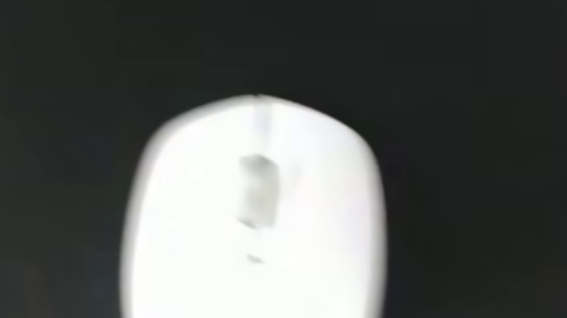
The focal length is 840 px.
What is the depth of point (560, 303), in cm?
22.3
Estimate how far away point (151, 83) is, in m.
0.216
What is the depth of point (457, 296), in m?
0.222
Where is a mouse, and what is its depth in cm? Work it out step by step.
Position in the image: (253, 277)
Edge pixels: (121, 291), (383, 291)
Size in pixels = 383 - 121 = 262 px
True size ≈ 6.8 cm
Distance = focal length × true size / size in pixels = 840 × 6.8 / 262 = 21.8 cm
